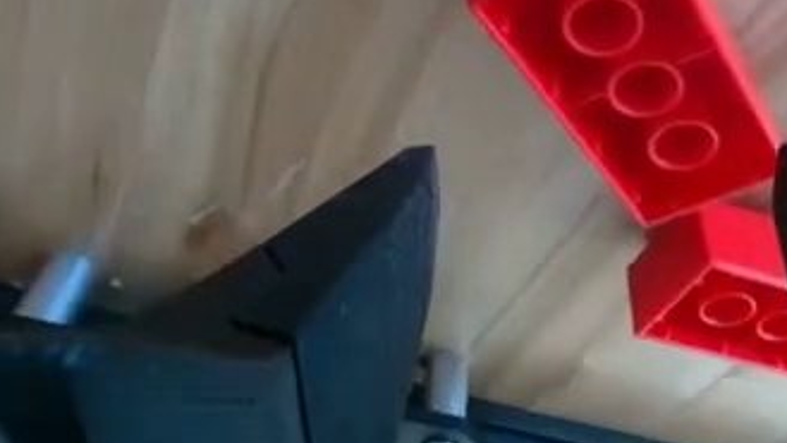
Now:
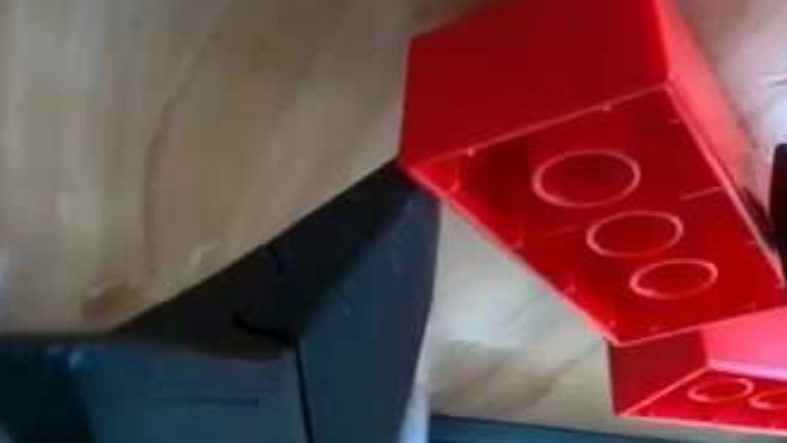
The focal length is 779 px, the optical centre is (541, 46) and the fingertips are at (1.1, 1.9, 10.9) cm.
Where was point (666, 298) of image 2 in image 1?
[678, 169]
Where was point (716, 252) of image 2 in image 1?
[715, 117]
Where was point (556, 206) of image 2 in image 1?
[582, 54]
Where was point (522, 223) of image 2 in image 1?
[558, 77]
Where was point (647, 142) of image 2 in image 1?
out of view
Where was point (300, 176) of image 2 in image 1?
[380, 84]
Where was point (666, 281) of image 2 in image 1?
[676, 148]
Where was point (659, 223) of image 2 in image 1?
[664, 78]
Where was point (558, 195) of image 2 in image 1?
[583, 42]
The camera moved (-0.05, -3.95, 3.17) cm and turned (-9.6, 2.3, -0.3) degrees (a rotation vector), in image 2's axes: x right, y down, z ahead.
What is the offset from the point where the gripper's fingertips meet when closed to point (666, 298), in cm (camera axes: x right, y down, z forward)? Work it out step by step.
Same point in image 1: (678, 169)
Lens distortion: small
Without the rotation = (678, 169) rotated by (9.6, -2.3, 0.3) degrees = (644, 38)
Parallax in y = 38 - 298 = -260 px
Pixels from centre = 38 - 46 = -8 px
Depth = (focal length * move down - pixels from centre * move ahead) / parallax = (779 * (-3.95) - (-8) * 3.17) / (-260) = (-3077.05 - (-25.36)) / (-260) = -3051.69 / (-260) = 11.7 cm
Right of the camera = (x - centre x) * depth / focal length = (666 - 541) * 11.7 / 779 = 1.9 cm
Down from the camera = (y - centre y) * depth / focal length = (298 - 46) * 11.7 / 779 = 3.8 cm
Offset = (right, down, depth) - fingertips = (1.9, 3.8, 11.7) - (1.1, 1.9, 10.9) = (0.8, 1.9, 0.8) cm
Is that point where the fingertips would close? no
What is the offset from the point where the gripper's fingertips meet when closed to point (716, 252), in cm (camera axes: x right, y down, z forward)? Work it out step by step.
Same point in image 1: (715, 117)
Lens distortion: small
Without the rotation = (715, 117) rotated by (9.6, -2.3, 0.3) degrees = (682, -13)
Parallax in y = -13 - 252 = -265 px
Pixels from centre = -13 - 46 = -59 px
Depth = (focal length * move down - pixels from centre * move ahead) / parallax = (779 * (-3.95) - (-59) * 3.17) / (-265) = (-3077.05 - (-187.03)) / (-265) = -2890.02 / (-265) = 10.9 cm
Right of the camera = (x - centre x) * depth / focal length = (716 - 541) * 10.9 / 779 = 2.4 cm
Down from the camera = (y - centre y) * depth / focal length = (252 - 46) * 10.9 / 779 = 2.9 cm
Offset = (right, down, depth) - fingertips = (2.4, 2.9, 10.9) - (1.1, 1.9, 10.9) = (1.3, 1.0, 0.0) cm
Is that point where the fingertips would close? yes
